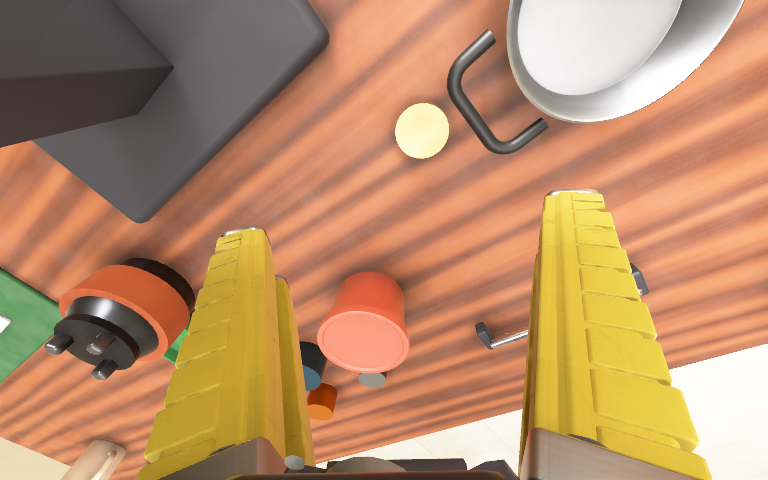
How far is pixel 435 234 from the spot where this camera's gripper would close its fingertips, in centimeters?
17.4

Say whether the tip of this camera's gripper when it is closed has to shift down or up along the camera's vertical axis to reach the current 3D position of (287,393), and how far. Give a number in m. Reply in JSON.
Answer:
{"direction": "down", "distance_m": 0.047}

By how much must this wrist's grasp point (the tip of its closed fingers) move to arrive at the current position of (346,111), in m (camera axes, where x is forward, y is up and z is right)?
(0.111, 0.113, -0.041)

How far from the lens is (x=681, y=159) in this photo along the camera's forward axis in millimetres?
256

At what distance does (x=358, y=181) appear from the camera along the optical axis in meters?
0.291

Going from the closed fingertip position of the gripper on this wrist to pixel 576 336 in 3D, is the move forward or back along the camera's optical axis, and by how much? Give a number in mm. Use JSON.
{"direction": "back", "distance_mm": 80}

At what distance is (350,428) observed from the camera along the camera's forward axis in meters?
0.543

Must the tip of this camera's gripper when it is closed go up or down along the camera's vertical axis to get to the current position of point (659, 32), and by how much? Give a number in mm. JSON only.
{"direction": "up", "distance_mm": 138}

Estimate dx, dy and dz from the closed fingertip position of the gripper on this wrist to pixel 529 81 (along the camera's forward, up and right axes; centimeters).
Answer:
(6.1, 11.2, 9.0)

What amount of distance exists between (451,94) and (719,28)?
15.0cm

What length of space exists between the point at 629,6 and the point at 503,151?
110 millimetres

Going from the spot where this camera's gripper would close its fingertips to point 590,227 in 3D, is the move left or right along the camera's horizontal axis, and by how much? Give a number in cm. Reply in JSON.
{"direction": "right", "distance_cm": 5.9}

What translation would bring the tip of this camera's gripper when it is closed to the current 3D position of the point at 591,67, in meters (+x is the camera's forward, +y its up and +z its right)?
(0.063, 0.122, 0.134)

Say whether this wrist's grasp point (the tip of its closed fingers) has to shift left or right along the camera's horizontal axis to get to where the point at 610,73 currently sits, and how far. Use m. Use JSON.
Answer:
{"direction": "right", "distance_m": 0.148}

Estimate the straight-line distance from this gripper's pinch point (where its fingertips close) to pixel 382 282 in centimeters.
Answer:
19.2

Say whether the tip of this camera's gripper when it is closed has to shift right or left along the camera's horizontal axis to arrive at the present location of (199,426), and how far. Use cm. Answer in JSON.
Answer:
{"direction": "left", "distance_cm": 4.7}

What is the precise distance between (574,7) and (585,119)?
0.070 metres

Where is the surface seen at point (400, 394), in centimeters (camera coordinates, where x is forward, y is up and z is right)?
(47.3, -24.1, 2.6)

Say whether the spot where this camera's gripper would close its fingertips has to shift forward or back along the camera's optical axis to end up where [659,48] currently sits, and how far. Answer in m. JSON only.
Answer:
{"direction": "forward", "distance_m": 0.052}

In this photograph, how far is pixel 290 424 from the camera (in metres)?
0.092
